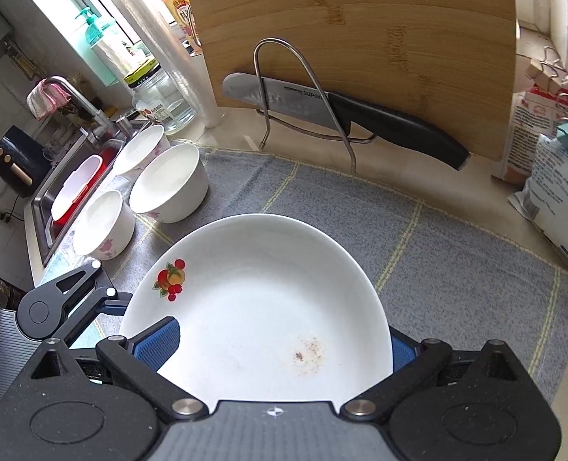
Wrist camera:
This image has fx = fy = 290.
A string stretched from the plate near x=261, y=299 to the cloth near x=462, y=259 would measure 16.6 centimetres.
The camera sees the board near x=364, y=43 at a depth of 20.4 centimetres.
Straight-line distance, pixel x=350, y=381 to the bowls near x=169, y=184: 35.4 centimetres.
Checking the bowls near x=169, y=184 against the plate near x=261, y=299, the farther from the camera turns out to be the bowls.
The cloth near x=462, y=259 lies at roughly 20.8 centimetres from the camera.
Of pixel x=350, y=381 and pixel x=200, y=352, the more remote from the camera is pixel x=200, y=352.
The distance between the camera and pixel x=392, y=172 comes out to 28.2 centimetres.
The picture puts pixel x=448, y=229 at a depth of 22.7 centimetres.
